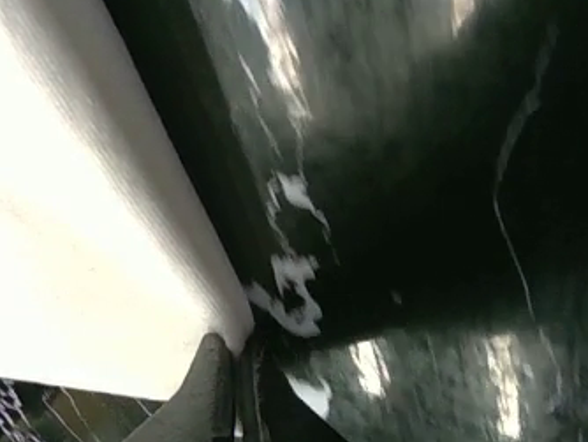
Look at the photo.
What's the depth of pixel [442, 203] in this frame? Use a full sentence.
Looking through the camera, pixel [442, 203] is about 0.097 meters away.

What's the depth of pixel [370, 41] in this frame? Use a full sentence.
Looking through the camera, pixel [370, 41] is about 0.087 meters away.

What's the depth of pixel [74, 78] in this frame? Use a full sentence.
Looking through the camera, pixel [74, 78] is about 0.104 meters away.

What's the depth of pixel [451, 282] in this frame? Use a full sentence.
Looking through the camera, pixel [451, 282] is about 0.105 meters away.

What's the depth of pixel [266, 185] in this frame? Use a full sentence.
Looking through the camera, pixel [266, 185] is about 0.114 meters away.

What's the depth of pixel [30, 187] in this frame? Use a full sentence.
Looking through the camera, pixel [30, 187] is about 0.129 meters away.

